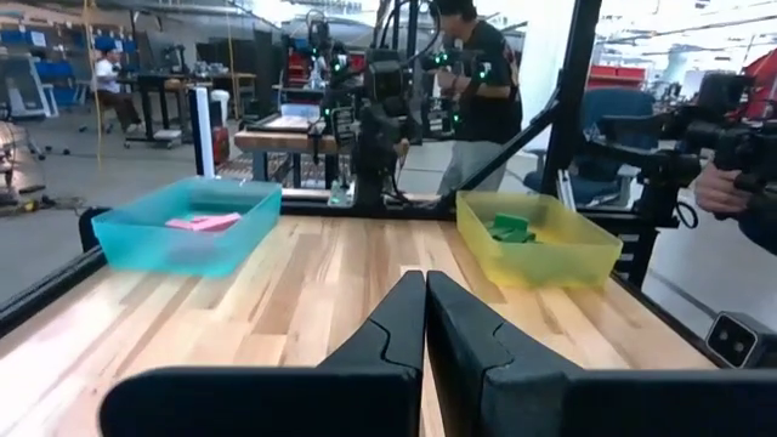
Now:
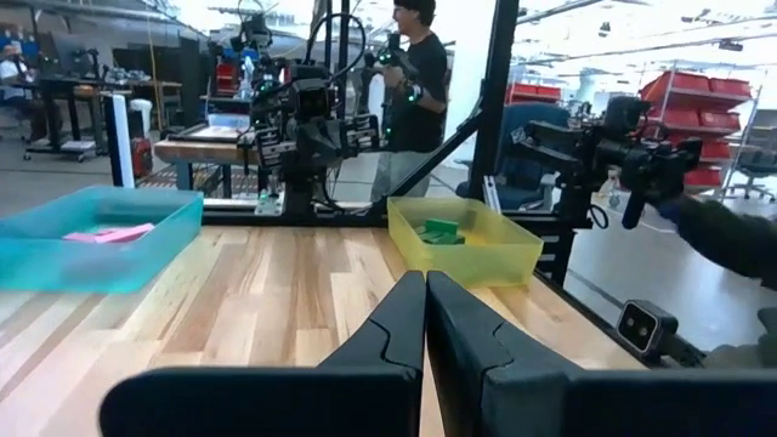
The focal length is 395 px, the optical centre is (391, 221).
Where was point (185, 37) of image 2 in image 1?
[259, 29]
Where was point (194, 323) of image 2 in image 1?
[278, 308]
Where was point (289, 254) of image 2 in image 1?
[361, 245]
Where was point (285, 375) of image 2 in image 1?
on the gripper
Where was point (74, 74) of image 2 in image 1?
[165, 69]
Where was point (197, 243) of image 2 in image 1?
[276, 232]
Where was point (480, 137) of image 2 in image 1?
[554, 131]
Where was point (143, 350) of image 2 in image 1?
[236, 330]
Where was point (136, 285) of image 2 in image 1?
[226, 270]
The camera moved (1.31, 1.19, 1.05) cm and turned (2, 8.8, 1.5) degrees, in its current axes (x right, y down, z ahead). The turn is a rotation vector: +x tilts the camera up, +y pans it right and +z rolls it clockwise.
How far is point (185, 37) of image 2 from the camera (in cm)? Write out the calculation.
Match in image 1: (259, 29)
Lens distortion: small
With the camera's turn undone = (259, 29) rotated by (-2, -8.8, -1.5) degrees = (185, 38)
Disparity in y = 38 - 37 = 1 px, too small to triangulate
Estimated depth ≈ 426.6 cm
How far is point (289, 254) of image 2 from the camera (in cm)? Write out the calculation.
Match in image 1: (361, 245)
Lens distortion: small
With the camera's turn undone = (361, 245) rotated by (-2, -8.8, -1.5) degrees = (299, 261)
Disparity in x = 299 - 289 = 10 px
Pixels from centre = 299 - 391 = -92 px
Depth = (focal length * move right - pixels from centre * move ahead) / disparity = (395 * 1.31 - (-92) * 1.05) / 10 = (517.45 - (-96.6)) / 10 = 614.05 / 10 = 61.4 cm
